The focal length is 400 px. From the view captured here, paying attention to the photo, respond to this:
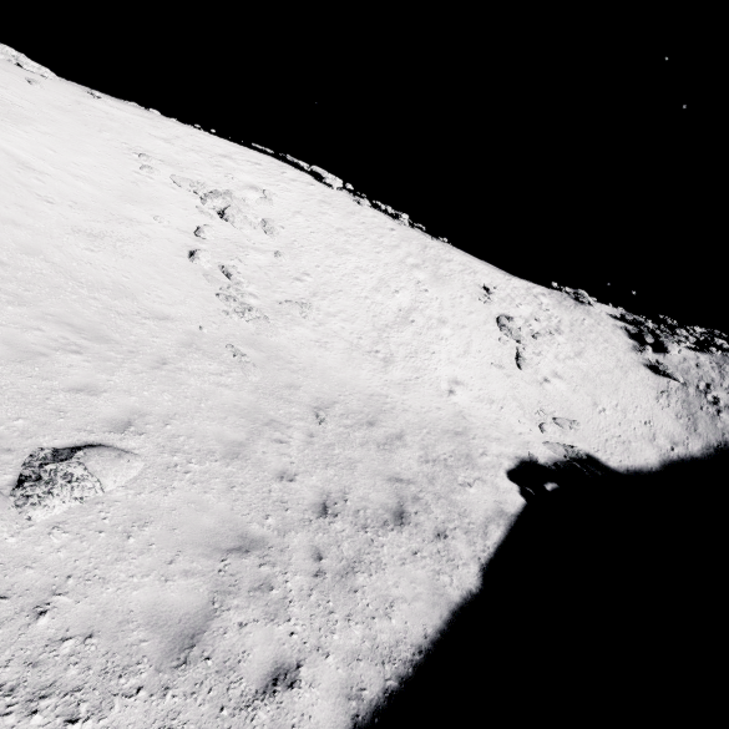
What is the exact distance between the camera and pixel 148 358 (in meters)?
9.72

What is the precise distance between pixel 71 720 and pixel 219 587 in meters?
2.04

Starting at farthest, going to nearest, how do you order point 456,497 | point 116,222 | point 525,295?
point 525,295
point 116,222
point 456,497

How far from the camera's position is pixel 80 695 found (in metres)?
3.66

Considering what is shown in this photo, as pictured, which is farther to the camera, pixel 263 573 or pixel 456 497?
pixel 456 497

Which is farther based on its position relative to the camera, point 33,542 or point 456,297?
point 456,297

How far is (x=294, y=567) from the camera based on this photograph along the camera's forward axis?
257 inches

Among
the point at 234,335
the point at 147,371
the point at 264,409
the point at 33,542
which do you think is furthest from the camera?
the point at 234,335

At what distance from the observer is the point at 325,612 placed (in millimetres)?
5994

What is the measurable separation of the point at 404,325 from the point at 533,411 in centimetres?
855

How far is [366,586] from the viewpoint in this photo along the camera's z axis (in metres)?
6.97

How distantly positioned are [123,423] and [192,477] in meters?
1.67

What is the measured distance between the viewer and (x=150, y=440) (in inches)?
291

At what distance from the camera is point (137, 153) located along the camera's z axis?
19.2 meters

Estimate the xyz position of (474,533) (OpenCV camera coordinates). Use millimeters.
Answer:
(2923, 4495, 10616)

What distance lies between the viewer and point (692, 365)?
3035 centimetres

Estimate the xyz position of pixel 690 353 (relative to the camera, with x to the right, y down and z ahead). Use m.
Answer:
(26.71, -0.93, 32.02)

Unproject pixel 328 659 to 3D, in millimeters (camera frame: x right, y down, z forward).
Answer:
(-466, 3850, 5284)

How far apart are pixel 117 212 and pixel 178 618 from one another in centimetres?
1461

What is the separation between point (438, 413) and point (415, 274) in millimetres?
13966

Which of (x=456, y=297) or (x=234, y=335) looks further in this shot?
(x=456, y=297)

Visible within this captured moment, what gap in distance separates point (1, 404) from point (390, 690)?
7.03 meters

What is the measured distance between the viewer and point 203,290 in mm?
14189
